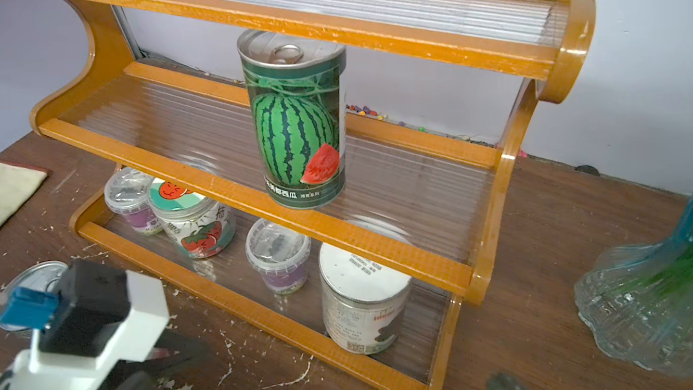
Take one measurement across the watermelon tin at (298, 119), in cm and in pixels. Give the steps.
Actual span ≈ 6.6 cm
Endpoints: (253, 119), (344, 119)
Span in the image = 344 - 253 = 91 px
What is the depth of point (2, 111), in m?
0.670
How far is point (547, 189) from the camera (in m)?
0.494
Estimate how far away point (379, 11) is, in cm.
22.6
